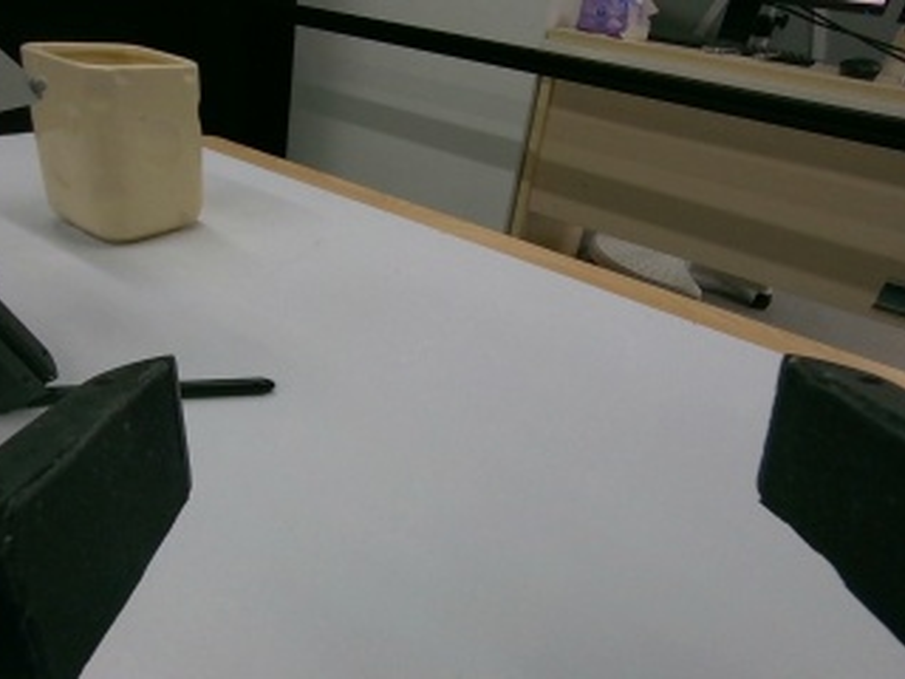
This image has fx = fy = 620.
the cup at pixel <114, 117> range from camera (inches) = 14
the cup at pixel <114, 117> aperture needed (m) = 0.10
